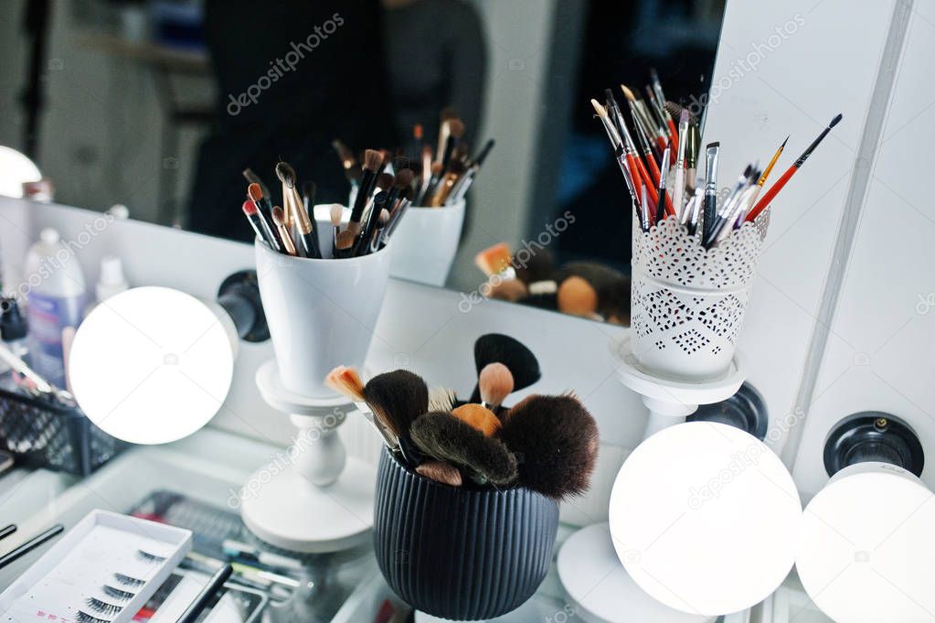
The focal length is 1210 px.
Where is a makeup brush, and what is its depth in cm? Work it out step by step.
Position in the image: (553, 445)
Edge pixels: (529, 396), (576, 495)
Apparent size = sqrt((576 - 529)^2 + (495 - 396)^2) = 110 px
Physical size: about 6.6 cm
Depth = focal length * physical size / apparent size = 1210 * 6.6 / 110 = 72.6 cm
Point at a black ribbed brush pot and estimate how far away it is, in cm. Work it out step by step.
Position in the image: (459, 543)
Edge pixels: (373, 520), (547, 568)
Apparent size = sqrt((547 - 373)^2 + (568 - 520)^2) = 180 px
Physical size: about 11.3 cm
Depth = focal length * physical size / apparent size = 1210 * 11.3 / 180 = 76.0 cm
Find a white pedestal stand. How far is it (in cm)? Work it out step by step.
Position in the image: (310, 478)
Edge pixels: (274, 360), (319, 553)
Apparent size = sqrt((319 - 274)^2 + (553 - 360)^2) = 198 px
Physical size: about 14.5 cm
Depth = focal length * physical size / apparent size = 1210 * 14.5 / 198 = 88.6 cm
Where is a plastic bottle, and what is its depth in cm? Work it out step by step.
Position in the image: (51, 301)
Edge pixels: (49, 381), (55, 230)
Apparent size = sqrt((55 - 49)^2 + (381 - 230)^2) = 151 px
Physical size: about 12.4 cm
Depth = focal length * physical size / apparent size = 1210 * 12.4 / 151 = 99.4 cm
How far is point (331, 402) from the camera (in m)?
0.85
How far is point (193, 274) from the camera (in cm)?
98.6
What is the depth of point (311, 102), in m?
0.90
